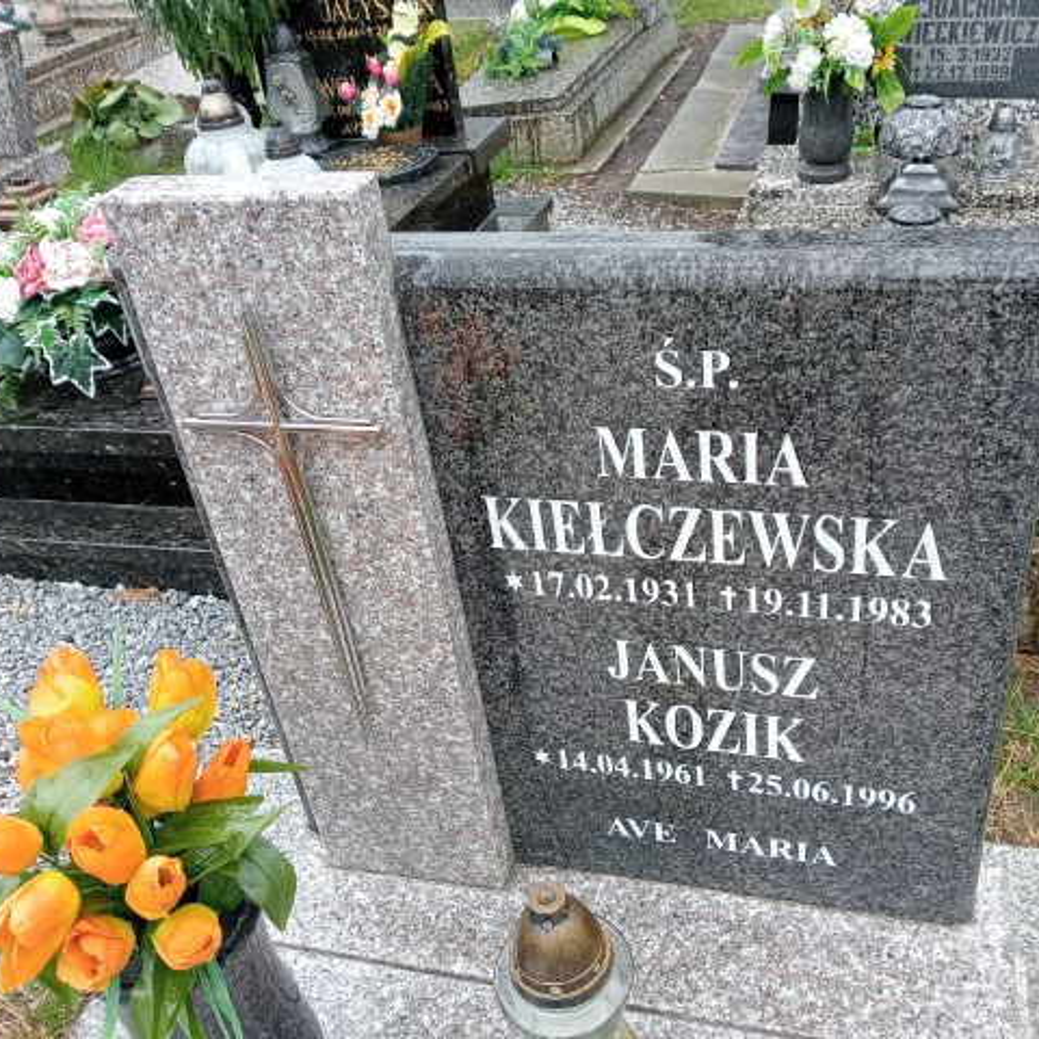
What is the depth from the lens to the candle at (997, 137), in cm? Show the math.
Opposite edges: (1009, 103), (990, 180)
Real size across the line of sight ≈ 19.3 cm
Size in the image = √((1009 − 990)² + (180 − 103)²) = 79 px
Focal length ≈ 1120 px
Distance = focal length × real size ÷ size in the image = 1120 × 19.3 ÷ 79 = 273.6 cm
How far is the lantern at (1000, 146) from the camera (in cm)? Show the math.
Opposite edges: (1008, 103), (989, 180)
Real size across the line of sight ≈ 19.4 cm
Size in the image = √((1008 − 989)² + (180 − 103)²) = 79 px
Distance = focal length × real size ÷ size in the image = 1120 × 19.4 ÷ 79 = 275.0 cm
